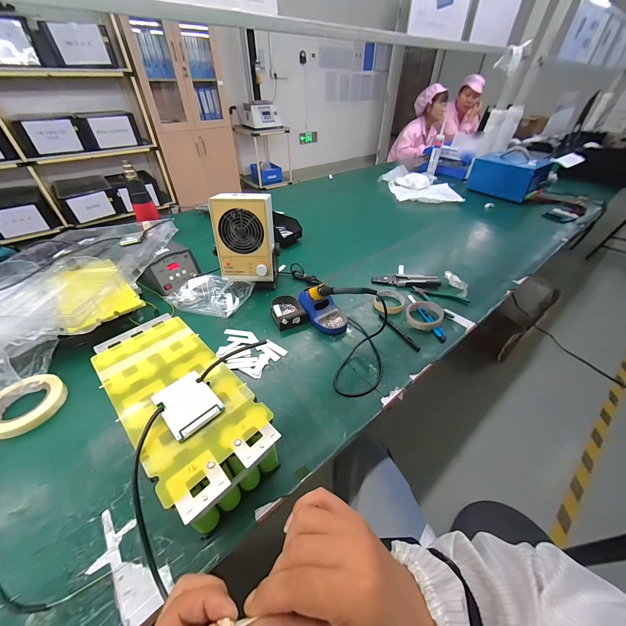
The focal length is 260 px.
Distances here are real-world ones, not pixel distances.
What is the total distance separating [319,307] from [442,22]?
0.901 meters

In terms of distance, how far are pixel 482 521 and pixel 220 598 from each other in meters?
1.016

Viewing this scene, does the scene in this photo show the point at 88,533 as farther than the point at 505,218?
No

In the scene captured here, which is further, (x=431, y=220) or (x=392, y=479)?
(x=431, y=220)

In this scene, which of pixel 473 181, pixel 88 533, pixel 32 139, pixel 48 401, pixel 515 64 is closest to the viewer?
pixel 88 533

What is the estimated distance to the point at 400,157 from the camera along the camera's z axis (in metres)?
1.839

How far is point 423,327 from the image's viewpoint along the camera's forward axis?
655 millimetres

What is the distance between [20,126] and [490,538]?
3.056 m

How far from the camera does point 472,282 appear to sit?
31.08 inches

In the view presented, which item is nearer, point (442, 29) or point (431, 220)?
point (442, 29)

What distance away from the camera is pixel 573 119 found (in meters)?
1.607

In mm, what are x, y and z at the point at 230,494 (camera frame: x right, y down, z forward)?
(-114, 252, 368)

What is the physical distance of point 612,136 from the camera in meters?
1.675

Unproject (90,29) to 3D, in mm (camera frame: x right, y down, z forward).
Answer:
(-1447, -1839, 1722)

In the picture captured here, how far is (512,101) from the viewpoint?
1183 millimetres

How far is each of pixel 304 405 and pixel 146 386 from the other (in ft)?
0.848

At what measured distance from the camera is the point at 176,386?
1.165 feet

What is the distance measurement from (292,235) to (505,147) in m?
1.193

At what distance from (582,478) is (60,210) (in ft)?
11.653

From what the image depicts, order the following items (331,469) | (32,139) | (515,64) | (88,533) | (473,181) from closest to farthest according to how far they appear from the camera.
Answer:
(88,533) < (331,469) < (515,64) < (473,181) < (32,139)

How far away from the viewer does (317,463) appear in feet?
1.377

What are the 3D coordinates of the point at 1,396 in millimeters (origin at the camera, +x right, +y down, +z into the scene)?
(-564, 150, 480)

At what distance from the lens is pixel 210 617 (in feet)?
0.581
